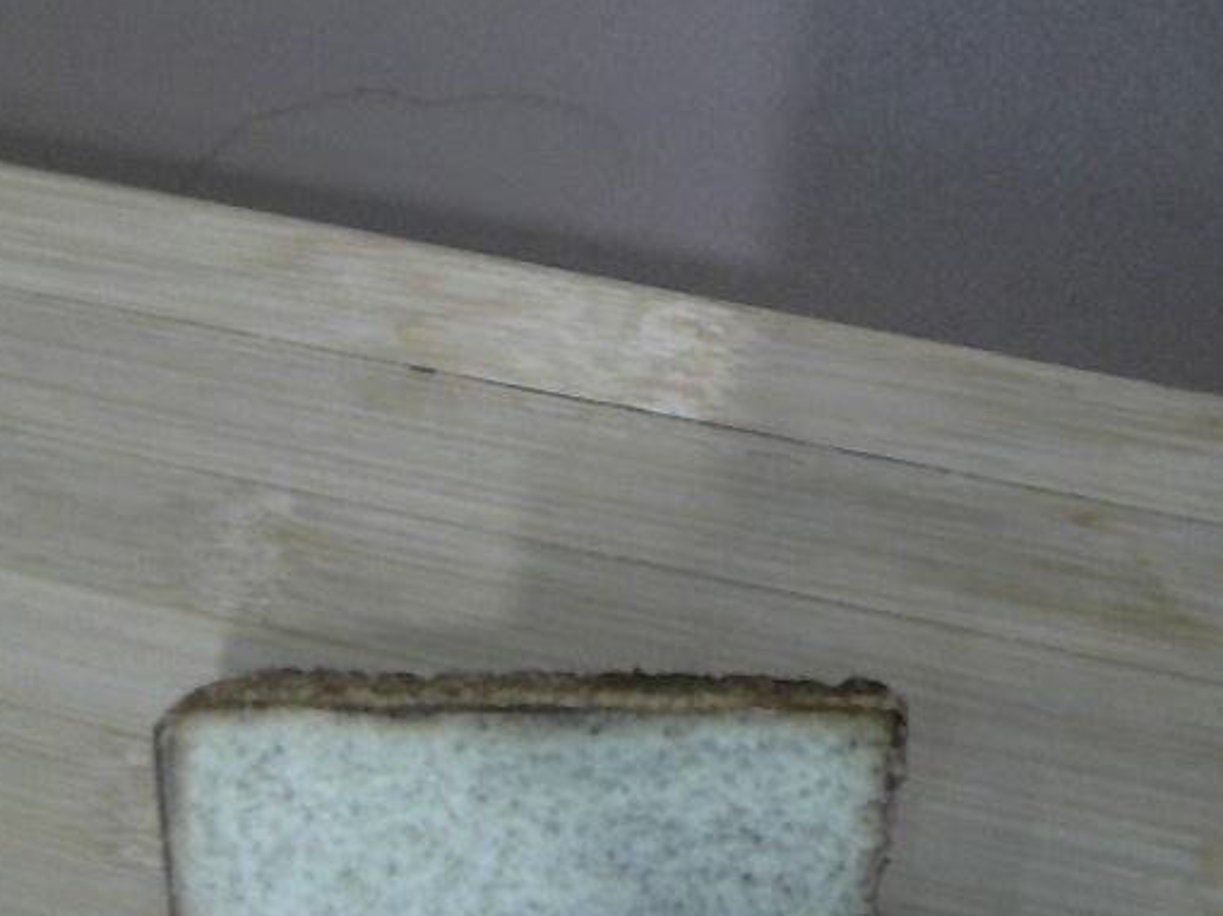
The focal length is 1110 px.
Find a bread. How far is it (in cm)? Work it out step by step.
Location: (380, 833)
Edge pixels: (166, 833), (885, 833)
Span in the image = 885 − 166 = 719 px
Physical span ≈ 9.9 cm
Distance from the camera = focal length × physical span ÷ span in the image = 1110 × 9.9 ÷ 719 = 15.3 cm
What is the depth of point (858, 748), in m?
0.145
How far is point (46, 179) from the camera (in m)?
0.178
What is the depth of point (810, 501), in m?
0.165
